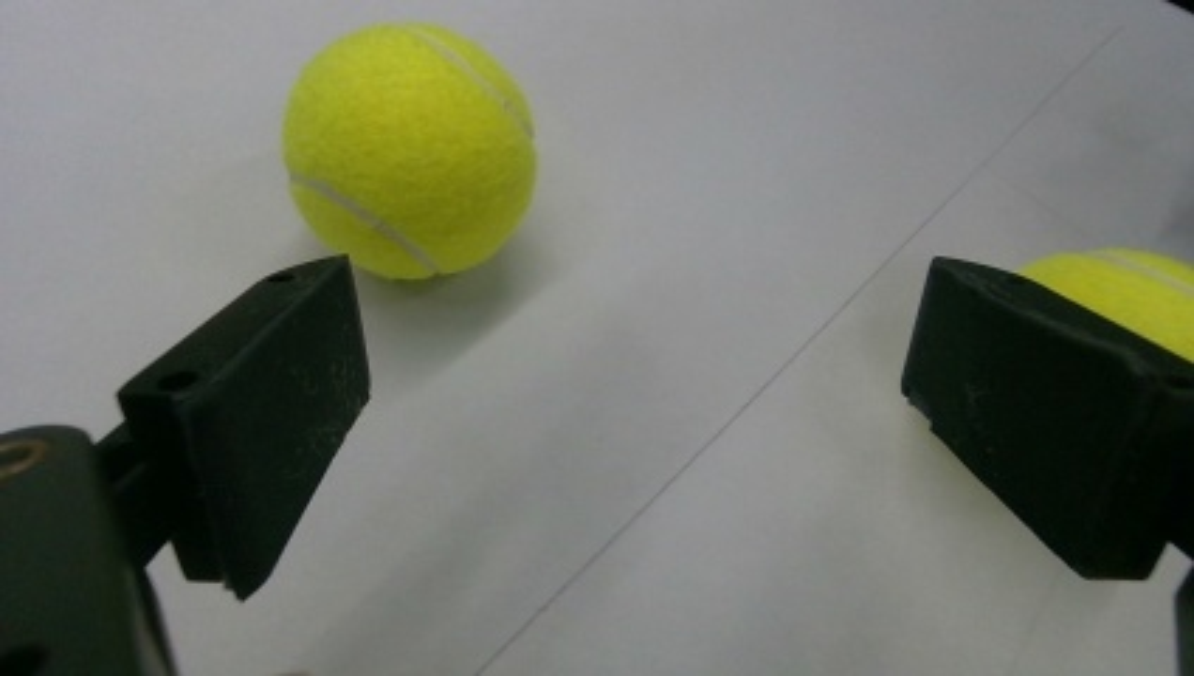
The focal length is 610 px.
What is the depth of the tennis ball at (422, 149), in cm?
14.5
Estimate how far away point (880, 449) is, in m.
0.180
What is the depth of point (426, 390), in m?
0.167
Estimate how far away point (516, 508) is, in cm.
15.5
